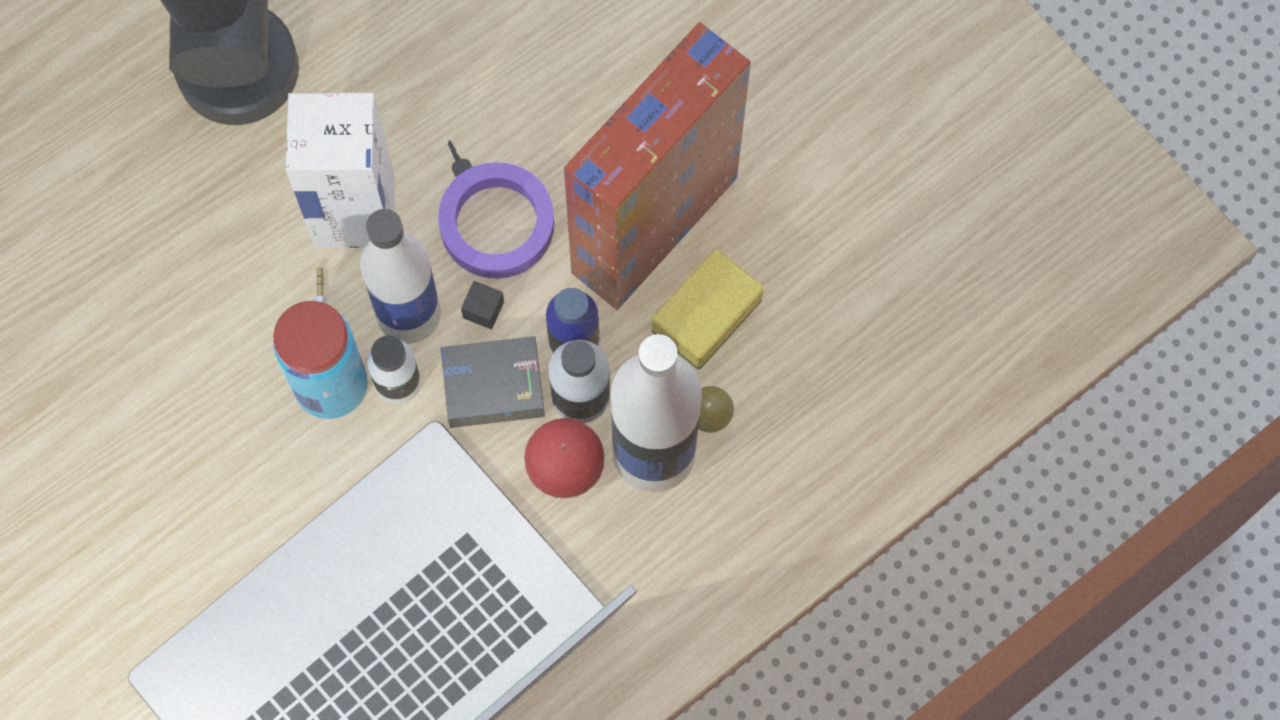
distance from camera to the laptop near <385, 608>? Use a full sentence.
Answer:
From the lens, the laptop near <385, 608> is about 2.08 m away.
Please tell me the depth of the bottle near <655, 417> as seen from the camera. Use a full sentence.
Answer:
Measured from the camera, the bottle near <655, 417> is 1.93 m away.
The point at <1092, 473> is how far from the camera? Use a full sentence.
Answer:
Looking through the camera, the point at <1092, 473> is about 2.77 m away.
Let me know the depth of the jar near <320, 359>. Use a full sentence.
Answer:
The depth at the jar near <320, 359> is 2.01 m.
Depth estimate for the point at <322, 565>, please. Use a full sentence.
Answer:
The point at <322, 565> is at a depth of 2.09 m.
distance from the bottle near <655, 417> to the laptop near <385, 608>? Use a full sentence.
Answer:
Taking depth into account, the bottle near <655, 417> and the laptop near <385, 608> are 0.33 m apart.
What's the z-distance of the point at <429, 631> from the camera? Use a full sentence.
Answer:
In camera coordinates, the point at <429, 631> has a depth of 2.07 m.
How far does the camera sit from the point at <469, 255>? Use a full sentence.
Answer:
The z-distance from the camera to the point at <469, 255> is 2.17 m.
